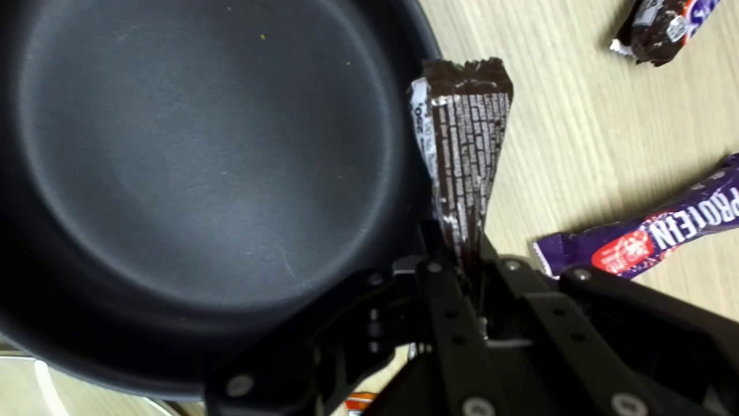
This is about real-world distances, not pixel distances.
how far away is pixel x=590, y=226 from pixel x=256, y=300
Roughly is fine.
roughly 23 centimetres
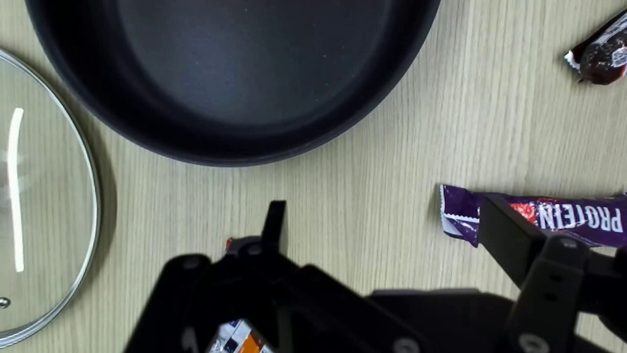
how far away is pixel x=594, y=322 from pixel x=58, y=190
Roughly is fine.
roughly 46 centimetres
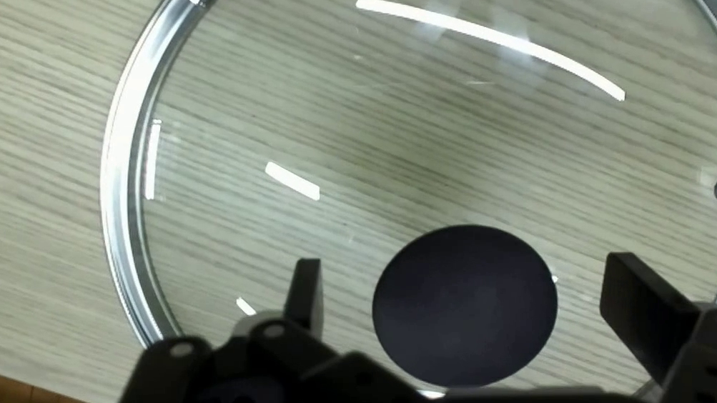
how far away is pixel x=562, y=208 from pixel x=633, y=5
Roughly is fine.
roughly 8 centimetres
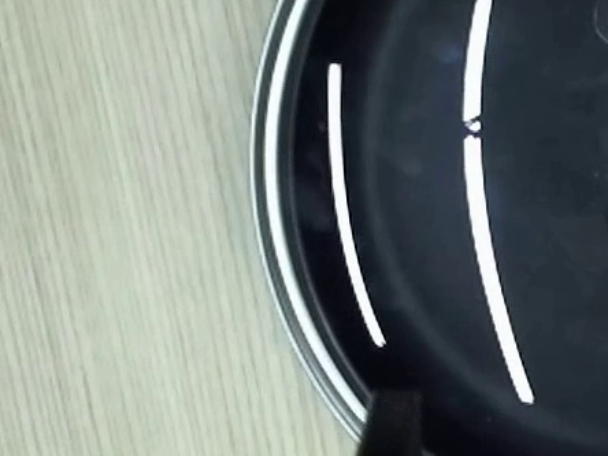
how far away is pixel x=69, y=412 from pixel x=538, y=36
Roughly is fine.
roughly 24 centimetres
